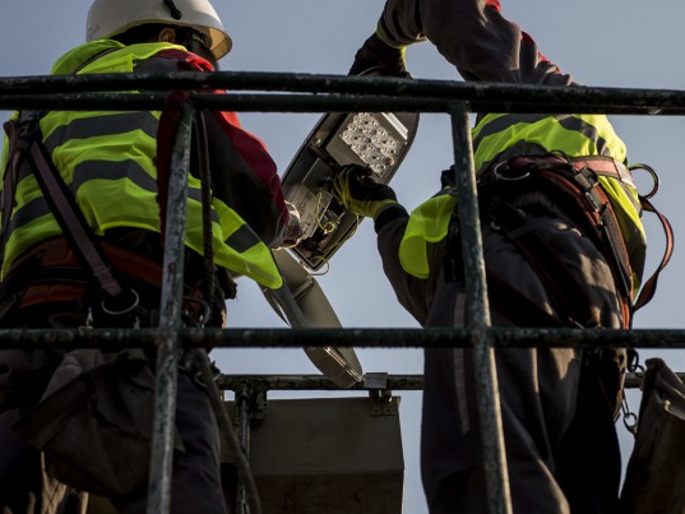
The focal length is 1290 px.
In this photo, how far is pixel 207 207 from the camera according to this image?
2927 millimetres

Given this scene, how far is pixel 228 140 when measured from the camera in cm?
330

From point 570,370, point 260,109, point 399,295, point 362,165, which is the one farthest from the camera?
point 362,165

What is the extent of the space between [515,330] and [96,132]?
1538 millimetres

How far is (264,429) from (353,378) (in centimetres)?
34

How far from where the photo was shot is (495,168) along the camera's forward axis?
3547 mm

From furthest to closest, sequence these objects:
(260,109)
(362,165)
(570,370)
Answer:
(362,165), (570,370), (260,109)

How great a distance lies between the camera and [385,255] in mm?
4339

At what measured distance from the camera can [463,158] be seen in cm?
247

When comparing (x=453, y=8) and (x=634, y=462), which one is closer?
(x=634, y=462)

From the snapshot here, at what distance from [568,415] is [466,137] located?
842mm

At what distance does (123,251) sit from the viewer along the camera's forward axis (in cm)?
296

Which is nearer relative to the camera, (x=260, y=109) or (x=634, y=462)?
(x=260, y=109)

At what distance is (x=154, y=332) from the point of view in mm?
2110

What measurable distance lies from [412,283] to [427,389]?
0.99m

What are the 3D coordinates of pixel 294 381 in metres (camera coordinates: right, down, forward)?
(-0.16, 0.42, 4.33)

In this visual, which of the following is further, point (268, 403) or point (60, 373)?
point (268, 403)

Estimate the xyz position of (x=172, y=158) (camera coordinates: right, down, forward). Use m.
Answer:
(-0.32, -0.19, 2.44)

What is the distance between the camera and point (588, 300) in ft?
10.5

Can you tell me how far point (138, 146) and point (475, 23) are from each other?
1535 mm

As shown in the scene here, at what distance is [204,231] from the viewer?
2952 millimetres

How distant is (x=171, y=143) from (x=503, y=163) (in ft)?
4.05

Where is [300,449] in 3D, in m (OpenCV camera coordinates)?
(-0.14, 0.62, 4.18)
